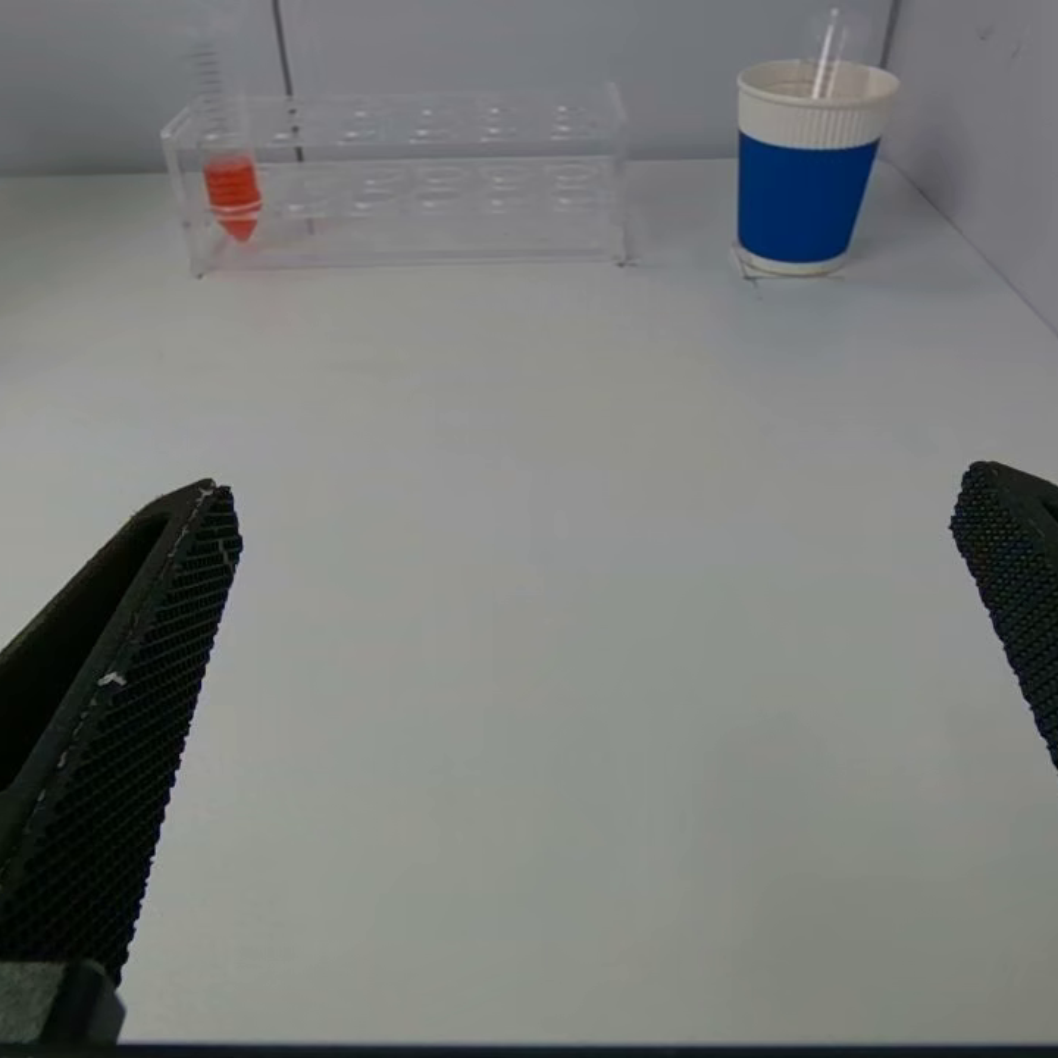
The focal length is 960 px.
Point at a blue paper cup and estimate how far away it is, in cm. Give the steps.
Position in the image: (805, 137)
Opposite edges: (816, 274), (818, 99)
Size in the image = √((818 − 816)² + (274 − 99)²) = 175 px
Actual size ≈ 8.8 cm
Depth = focal length × actual size ÷ size in the image = 960 × 8.8 ÷ 175 = 48.3 cm
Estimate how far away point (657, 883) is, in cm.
23.5
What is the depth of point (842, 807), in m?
0.250
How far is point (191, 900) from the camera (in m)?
0.234
